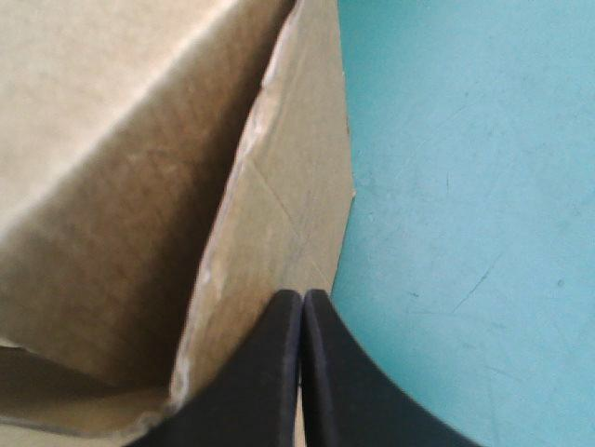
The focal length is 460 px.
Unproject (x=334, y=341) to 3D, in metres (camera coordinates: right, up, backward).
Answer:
(0.008, -0.028, -0.092)

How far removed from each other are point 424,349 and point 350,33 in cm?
19.4

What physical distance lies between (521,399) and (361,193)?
0.131 meters

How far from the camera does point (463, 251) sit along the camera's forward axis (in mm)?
250

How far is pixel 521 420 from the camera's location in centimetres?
22.5

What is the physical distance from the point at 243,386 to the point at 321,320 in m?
0.028

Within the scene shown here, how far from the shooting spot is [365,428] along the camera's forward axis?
0.063m

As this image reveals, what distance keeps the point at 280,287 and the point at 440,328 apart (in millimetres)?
144

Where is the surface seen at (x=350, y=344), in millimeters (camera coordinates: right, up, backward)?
(11, -28, -91)

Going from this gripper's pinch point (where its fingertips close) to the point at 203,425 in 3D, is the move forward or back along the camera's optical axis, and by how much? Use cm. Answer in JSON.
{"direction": "back", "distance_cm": 5.9}

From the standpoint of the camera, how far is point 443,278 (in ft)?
0.812

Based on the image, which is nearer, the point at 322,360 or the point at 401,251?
the point at 322,360

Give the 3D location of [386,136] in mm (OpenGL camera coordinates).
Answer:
(53, 39, -273)

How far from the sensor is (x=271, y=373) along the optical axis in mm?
79

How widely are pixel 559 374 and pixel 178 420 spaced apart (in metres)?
0.226

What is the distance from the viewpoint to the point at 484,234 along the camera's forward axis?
251mm

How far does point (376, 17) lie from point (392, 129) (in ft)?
0.254

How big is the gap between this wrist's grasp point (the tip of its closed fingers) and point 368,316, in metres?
0.134

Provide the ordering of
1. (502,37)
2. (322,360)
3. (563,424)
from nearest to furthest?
(322,360) < (563,424) < (502,37)

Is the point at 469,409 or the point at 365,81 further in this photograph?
the point at 365,81

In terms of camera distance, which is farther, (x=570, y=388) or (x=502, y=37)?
(x=502, y=37)

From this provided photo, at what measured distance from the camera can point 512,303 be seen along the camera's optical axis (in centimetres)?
24.0

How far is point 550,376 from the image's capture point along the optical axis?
0.228 metres

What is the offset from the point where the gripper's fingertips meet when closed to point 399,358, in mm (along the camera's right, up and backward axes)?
(52, -49, -118)

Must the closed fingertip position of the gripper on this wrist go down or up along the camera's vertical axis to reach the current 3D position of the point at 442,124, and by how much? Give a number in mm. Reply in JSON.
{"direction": "up", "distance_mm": 78}

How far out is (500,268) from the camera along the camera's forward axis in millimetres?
245

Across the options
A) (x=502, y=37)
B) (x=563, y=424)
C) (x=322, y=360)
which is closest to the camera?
(x=322, y=360)
